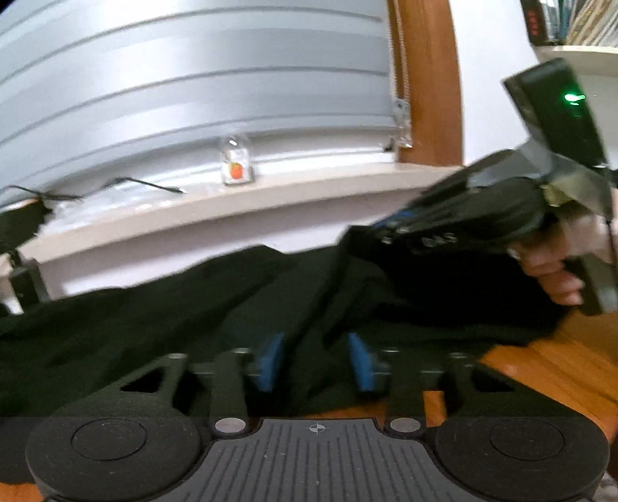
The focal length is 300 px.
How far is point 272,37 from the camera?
15.36 inches

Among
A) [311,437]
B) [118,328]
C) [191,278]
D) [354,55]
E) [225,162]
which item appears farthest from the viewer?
[354,55]

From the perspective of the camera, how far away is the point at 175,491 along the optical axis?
35mm

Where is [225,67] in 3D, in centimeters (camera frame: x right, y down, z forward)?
(-13.0, -28.6, 38.6)

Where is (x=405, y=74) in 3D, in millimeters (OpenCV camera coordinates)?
(173, -324, 454)

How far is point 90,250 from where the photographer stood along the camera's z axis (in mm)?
337

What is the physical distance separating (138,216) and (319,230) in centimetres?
25.9

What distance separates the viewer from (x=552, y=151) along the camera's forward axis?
13.2 cm

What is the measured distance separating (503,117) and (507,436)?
2.264 ft

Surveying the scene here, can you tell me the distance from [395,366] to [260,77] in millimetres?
461

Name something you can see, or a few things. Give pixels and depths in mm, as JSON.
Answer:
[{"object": "black garment", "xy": [192, 312], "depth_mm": 238}, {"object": "wooden table", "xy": [550, 372], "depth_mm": 165}]

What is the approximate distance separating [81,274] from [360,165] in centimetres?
49.6

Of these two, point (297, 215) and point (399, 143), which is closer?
point (297, 215)

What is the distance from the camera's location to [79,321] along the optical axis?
0.224 metres

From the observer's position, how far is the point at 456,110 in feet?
1.462

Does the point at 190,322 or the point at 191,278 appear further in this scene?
the point at 191,278

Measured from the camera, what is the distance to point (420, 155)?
0.500 m

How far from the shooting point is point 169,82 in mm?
364
